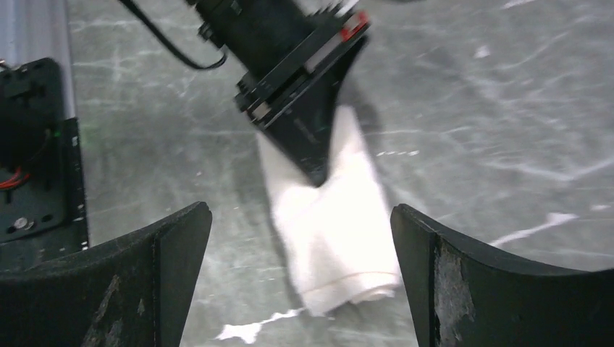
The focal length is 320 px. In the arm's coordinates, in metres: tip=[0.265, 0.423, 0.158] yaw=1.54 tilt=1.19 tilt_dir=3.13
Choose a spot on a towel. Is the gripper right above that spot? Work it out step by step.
Towel: pixel (331, 218)
Spot straight below the gripper: (312, 236)
Offset right in the picture ≈ 0.015 m
Offset up in the picture ≈ 0.013 m
Picture right, in the arm's axes = (cos(yaw), sin(yaw)) = (cos(1.54), sin(1.54)) = (0.031, 1.000)
Picture up, in the arm's axes = (-sin(yaw), cos(yaw)) = (-1.000, 0.031)
Move = offset right × picture right + offset up × picture up = 0.015 × (0.031, 1.000) + 0.013 × (-1.000, 0.031) = (-0.013, 0.015) m
Target = tip + move = (0.265, 0.423) + (-0.013, 0.015) = (0.252, 0.438) m
Distance to move = √((-0.013)² + 0.015²) = 0.01985 m
Lined up (within 0.02 m)? 0.01985 < 0.02, so yes
